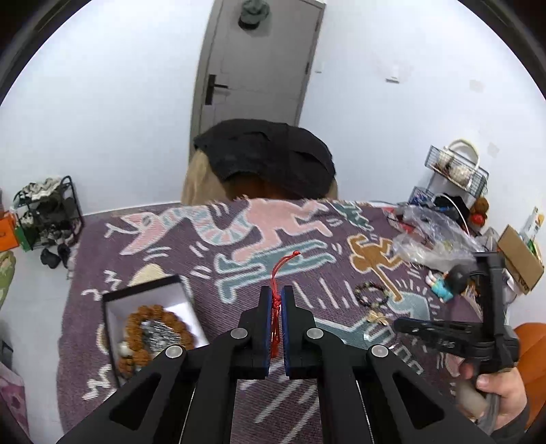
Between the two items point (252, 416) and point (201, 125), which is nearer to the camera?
point (252, 416)

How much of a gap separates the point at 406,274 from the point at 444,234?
0.187 metres

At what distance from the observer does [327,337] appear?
75 millimetres

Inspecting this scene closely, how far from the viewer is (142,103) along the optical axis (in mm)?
1011

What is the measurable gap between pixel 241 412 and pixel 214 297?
16.0cm

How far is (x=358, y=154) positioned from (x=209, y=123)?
3.497ft

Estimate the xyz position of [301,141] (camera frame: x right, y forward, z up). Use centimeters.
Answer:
(9.4, 67.0, 33.3)

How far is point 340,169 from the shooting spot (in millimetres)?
1299

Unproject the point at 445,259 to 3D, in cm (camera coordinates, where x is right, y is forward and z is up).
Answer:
(37.7, 35.0, -4.8)

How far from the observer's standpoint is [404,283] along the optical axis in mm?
367

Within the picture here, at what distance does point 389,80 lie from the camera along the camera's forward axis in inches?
30.80

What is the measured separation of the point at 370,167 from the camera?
1078 mm

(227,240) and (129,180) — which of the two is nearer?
(227,240)

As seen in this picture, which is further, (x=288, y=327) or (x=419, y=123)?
(x=419, y=123)

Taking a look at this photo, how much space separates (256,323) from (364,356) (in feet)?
0.161

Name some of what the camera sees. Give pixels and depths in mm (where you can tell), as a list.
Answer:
- red cord bracelet (275, 307)
- open black box (149, 311): 203 mm
- brown wooden bead bracelet (160, 328)
- patterned blanket (307, 402): 180 mm

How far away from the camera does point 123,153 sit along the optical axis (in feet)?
3.807

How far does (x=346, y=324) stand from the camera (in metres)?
0.276
